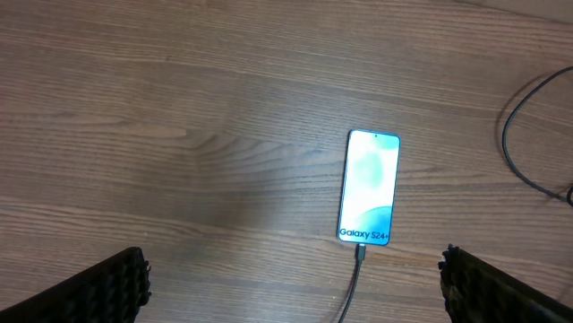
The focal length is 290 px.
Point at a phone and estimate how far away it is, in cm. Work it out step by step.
Position in the image: (372, 152)
Opposite edges: (362, 242), (375, 132)
Span in pixels = sqrt((375 - 362)**2 + (242 - 132)**2) = 111 px
Real span ~ 15.6 cm
Depth = focal length * real span / span in pixels = 290 * 15.6 / 111 = 40.8 cm
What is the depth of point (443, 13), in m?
0.44
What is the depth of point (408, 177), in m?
0.42
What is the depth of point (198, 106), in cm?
39.7
